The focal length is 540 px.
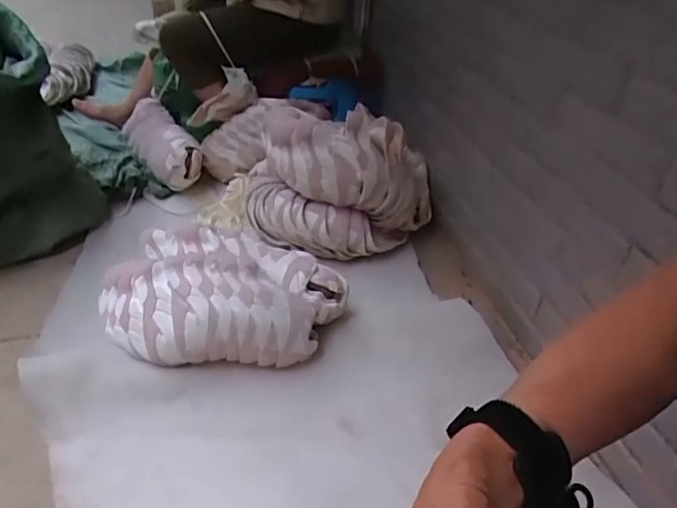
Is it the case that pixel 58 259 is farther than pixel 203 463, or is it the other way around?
pixel 58 259

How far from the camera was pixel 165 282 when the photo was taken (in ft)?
3.141

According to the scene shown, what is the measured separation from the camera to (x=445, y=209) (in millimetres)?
1371

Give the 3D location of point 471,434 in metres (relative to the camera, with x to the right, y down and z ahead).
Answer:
(0.070, 0.094, 0.279)

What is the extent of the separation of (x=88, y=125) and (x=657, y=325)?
6.515 ft

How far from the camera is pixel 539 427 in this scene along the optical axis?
283 millimetres

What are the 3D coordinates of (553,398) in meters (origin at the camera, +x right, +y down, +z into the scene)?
(0.117, 0.079, 0.292)

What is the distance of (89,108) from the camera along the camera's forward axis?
1.882m

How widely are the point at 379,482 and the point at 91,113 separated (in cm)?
165.7

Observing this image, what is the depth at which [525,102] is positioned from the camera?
0.961 metres

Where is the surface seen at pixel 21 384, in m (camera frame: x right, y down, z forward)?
(-0.530, 0.218, 0.897)

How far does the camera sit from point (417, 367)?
1030mm

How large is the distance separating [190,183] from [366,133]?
0.552 meters

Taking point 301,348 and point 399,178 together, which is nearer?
point 301,348

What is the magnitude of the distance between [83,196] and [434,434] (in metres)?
1.045

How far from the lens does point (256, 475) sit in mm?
811

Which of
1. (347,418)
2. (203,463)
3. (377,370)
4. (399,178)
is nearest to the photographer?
(203,463)

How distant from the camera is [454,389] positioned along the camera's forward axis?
99.3 centimetres

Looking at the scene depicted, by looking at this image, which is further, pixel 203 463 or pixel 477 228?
pixel 477 228

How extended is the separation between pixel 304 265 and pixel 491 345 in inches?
16.12

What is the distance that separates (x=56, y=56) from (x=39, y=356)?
181.9 cm

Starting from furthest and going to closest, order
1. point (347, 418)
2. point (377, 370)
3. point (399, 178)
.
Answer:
point (399, 178), point (377, 370), point (347, 418)

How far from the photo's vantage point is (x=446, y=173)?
4.514 feet
